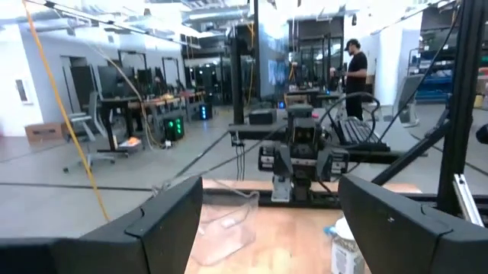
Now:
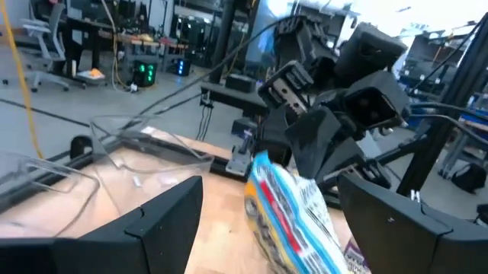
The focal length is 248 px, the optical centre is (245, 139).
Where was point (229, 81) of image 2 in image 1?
[252, 118]
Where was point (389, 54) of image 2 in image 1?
moved
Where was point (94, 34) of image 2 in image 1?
[125, 108]
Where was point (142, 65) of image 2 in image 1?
[170, 121]
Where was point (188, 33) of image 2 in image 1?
[202, 80]
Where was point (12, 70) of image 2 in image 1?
[68, 159]
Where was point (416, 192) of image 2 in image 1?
[461, 176]
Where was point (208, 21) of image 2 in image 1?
[216, 63]
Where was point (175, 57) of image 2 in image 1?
[196, 105]
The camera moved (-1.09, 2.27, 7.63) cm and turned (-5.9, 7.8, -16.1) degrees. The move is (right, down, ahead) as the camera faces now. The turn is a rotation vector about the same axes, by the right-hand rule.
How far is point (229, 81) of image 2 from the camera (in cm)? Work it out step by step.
Match in image 1: (252, 118)
Lens distortion: small
Corrected for the turn = (252, 118) rotated by (5.9, -7.8, 16.1) degrees = (228, 90)
Parallax in y = 90 − 81 = 9 px, too small to triangulate
Depth by eye ≈ 104.8 cm
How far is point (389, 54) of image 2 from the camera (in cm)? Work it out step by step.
Match in image 1: it moved, so can't triangulate
Depth by eye ≈ 28.1 cm
